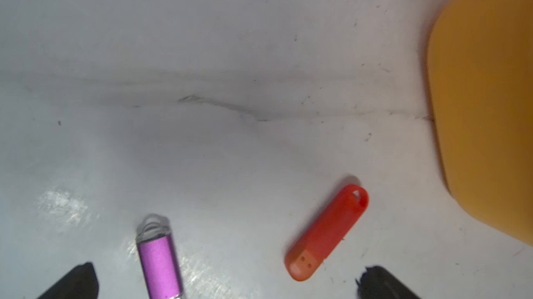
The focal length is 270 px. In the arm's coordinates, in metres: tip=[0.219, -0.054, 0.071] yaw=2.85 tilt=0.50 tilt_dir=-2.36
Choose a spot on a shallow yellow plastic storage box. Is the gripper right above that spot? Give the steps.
Shallow yellow plastic storage box: pixel (530, 40)
Spot straight below the gripper: (208, 221)
Gap right in the picture ≈ 0.118 m
Gap up in the picture ≈ 0.081 m
Picture right, in the arm's axes = (cos(yaw), sin(yaw)) = (cos(2.85), sin(2.85)) = (-0.958, 0.287)
Picture up, in the arm's axes = (-sin(yaw), cos(yaw)) = (-0.287, -0.958)
Move = gap right * picture right + gap up * picture up = 0.118 * (-0.958, 0.287) + 0.081 * (-0.287, -0.958) = (-0.136, -0.044) m
New position = tip + move = (0.219, -0.054) + (-0.136, -0.044) = (0.083, -0.098) m
Distance to move = sqrt((-0.136)^2 + (-0.044)^2) = 0.143 m
Lined up (within 0.02 m)? 0.143 >= 0.02, so no
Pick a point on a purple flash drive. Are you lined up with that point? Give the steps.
Purple flash drive: pixel (155, 240)
Spot straight below the gripper: (208, 221)
Gap right in the picture ≈ -0.028 m
Gap up in the picture ≈ -0.005 m
Picture right, in the arm's axes = (cos(yaw), sin(yaw)) = (cos(2.85), sin(2.85)) = (-0.958, 0.287)
Picture up, in the arm's axes = (-sin(yaw), cos(yaw)) = (-0.287, -0.958)
Move = gap right * picture right + gap up * picture up = -0.028 * (-0.958, 0.287) + (-0.005) * (-0.287, -0.958) = (0.028, -0.003) m
New position = tip + move = (0.219, -0.054) + (0.028, -0.003) = (0.247, -0.057) m
Distance to move = sqrt(0.028^2 + (-0.003)^2) = 0.028 m
Lined up (within 0.02 m)? 0.028 >= 0.02, so no
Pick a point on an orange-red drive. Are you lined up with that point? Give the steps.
Orange-red drive: pixel (326, 232)
Spot straight below the gripper: (208, 221)
Gap right in the picture ≈ 0.067 m
Gap up in the picture ≈ -0.009 m
Picture right, in the arm's axes = (cos(yaw), sin(yaw)) = (cos(2.85), sin(2.85)) = (-0.958, 0.287)
Picture up, in the arm's axes = (-sin(yaw), cos(yaw)) = (-0.287, -0.958)
Move = gap right * picture right + gap up * picture up = 0.067 * (-0.958, 0.287) + (-0.009) * (-0.287, -0.958) = (-0.062, 0.028) m
New position = tip + move = (0.219, -0.054) + (-0.062, 0.028) = (0.157, -0.026) m
Distance to move = sqrt((-0.062)^2 + 0.028^2) = 0.068 m
Lined up (within 0.02 m)? 0.068 >= 0.02, so no
